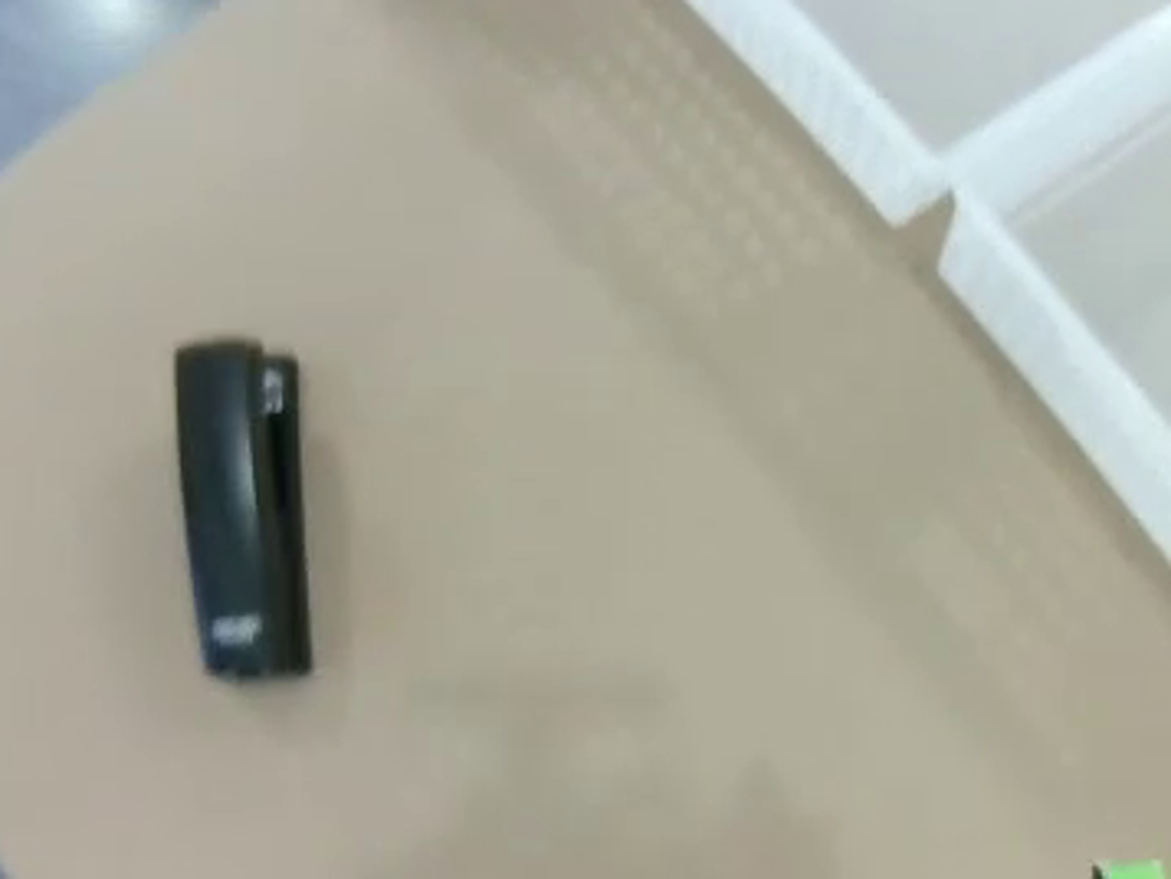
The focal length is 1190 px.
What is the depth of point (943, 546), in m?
0.426
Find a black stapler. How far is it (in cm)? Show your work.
Location: (241, 391)
Endpoints: (234, 341), (251, 678)
Size in pixels = √((251 − 234)² + (678 − 341)²) = 337 px
True size ≈ 11.2 cm
Depth = focal length × true size / size in pixels = 1190 × 11.2 / 337 = 39.5 cm
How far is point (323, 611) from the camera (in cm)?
41.6
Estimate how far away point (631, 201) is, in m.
0.437
